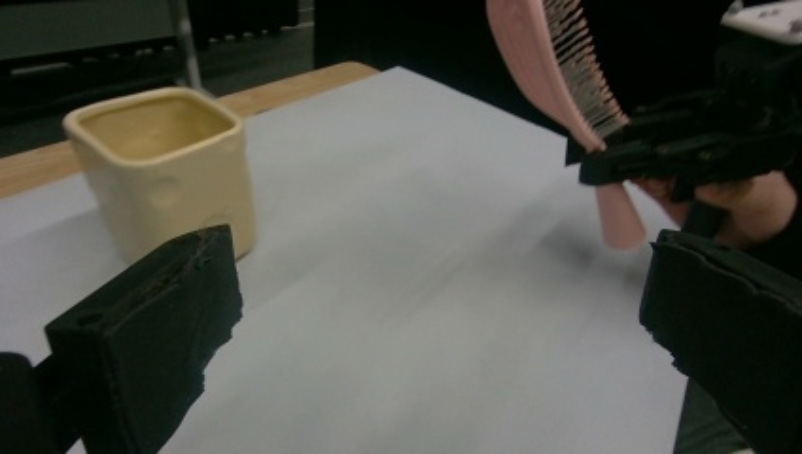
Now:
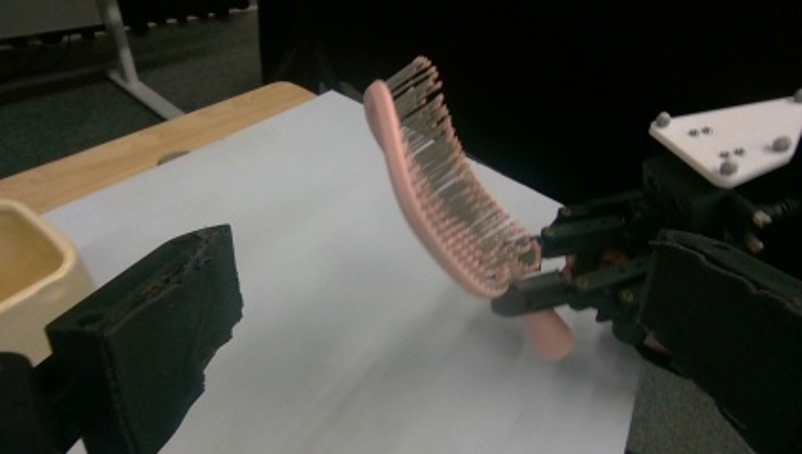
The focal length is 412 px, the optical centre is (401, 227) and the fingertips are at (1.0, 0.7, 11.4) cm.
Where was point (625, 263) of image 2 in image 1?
[700, 137]
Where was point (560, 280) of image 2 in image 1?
[643, 149]
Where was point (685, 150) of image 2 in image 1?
[757, 25]
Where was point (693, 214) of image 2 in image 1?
[765, 80]
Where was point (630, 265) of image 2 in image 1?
[705, 137]
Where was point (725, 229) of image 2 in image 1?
[792, 94]
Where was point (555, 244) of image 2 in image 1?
[634, 130]
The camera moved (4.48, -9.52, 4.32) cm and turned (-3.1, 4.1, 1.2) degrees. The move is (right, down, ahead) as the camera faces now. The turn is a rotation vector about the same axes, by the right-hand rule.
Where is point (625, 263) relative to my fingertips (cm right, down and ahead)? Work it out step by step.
Match in image 1: (700, 137)
Lens distortion: small
Corrected for the turn = (700, 137) rotated by (3.1, -4.1, -1.2) degrees = (659, 112)
Parallax in y = 112 − 263 = -151 px
Pixels from centre = 112 − 227 = -115 px
Depth = (focal length × move down − pixels from centre × move ahead) ÷ parallax = (412 × (-9.52) − (-115) × 4.32) ÷ (-151) = (-3922.24 − (-496.8)) ÷ (-151) = -3425.44 ÷ (-151) = 22.7 cm
Right of the camera = (x − centre x) × depth ÷ focal length = (625 − 401) × 22.7 ÷ 412 = 12.3 cm
Down from the camera = (y − centre y) × depth ÷ focal length = (263 − 227) × 22.7 ÷ 412 = 2.0 cm
Offset = (right, down, depth) − fingertips = (12.3, 2.0, 22.7) − (1.0, 0.7, 11.4) = (11.3, 1.3, 11.3) cm
Would the fingertips close on that exact spot? no
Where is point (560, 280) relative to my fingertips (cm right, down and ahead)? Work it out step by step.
Match in image 1: (643, 149)
Lens distortion: small
Corrected for the turn = (643, 149) rotated by (3.1, -4.1, -1.2) degrees = (606, 124)
Parallax in y = 124 − 280 = -156 px
Pixels from centre = 124 − 227 = -103 px
Depth = (focal length × move down − pixels from centre × move ahead) ÷ parallax = (412 × (-9.52) − (-103) × 4.32) ÷ (-156) = (-3922.24 − (-444.96)) ÷ (-156) = -3477.28 ÷ (-156) = 22.3 cm
Right of the camera = (x − centre x) × depth ÷ focal length = (560 − 401) × 22.3 ÷ 412 = 8.6 cm
Down from the camera = (y − centre y) × depth ÷ focal length = (280 − 227) × 22.3 ÷ 412 = 2.9 cm
Offset = (right, down, depth) − fingertips = (8.6, 2.9, 22.3) − (1.0, 0.7, 11.4) = (7.6, 2.2, 10.9) cm
Would the fingertips close on that exact spot? no
